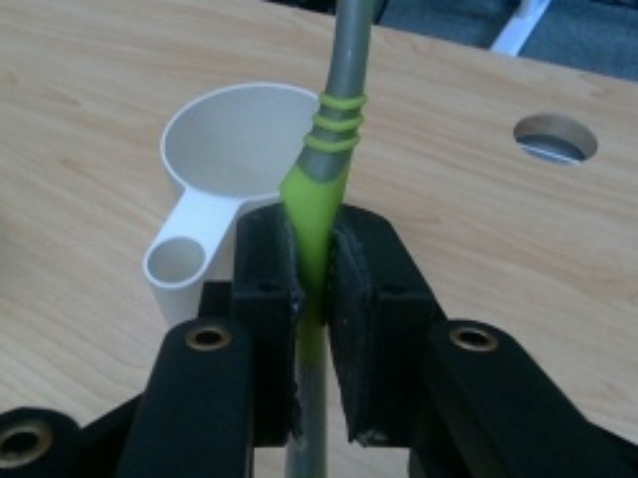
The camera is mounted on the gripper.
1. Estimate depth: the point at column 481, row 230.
Depth: 32.2 cm.
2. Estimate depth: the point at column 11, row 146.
Depth: 36.9 cm.
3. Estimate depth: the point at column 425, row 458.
Depth: 7.7 cm.
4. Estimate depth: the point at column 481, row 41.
Depth: 157.8 cm.
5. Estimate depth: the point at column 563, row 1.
Depth: 169.1 cm.
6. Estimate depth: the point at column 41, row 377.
Depth: 25.7 cm.
